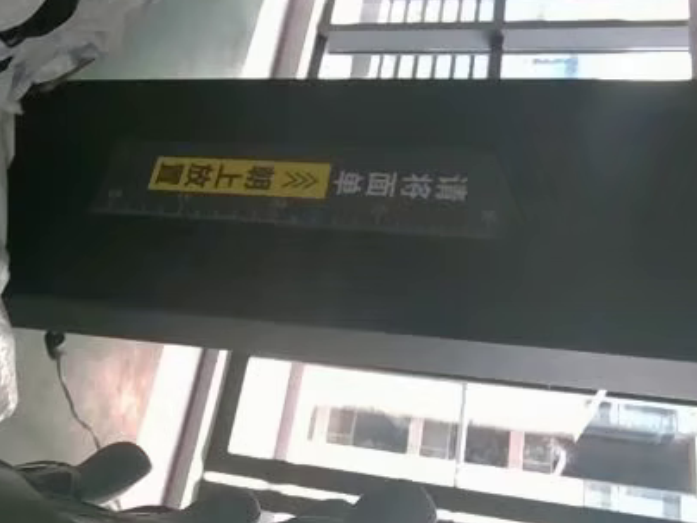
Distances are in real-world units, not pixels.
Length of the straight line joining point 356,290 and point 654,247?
12.1 cm
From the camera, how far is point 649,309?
31.4 cm
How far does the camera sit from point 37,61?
29.3 cm
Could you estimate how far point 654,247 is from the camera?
32.3 cm
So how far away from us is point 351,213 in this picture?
34.7 cm
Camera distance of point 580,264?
32.2 cm
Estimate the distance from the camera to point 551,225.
33.2 cm
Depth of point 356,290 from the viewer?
33.0 cm
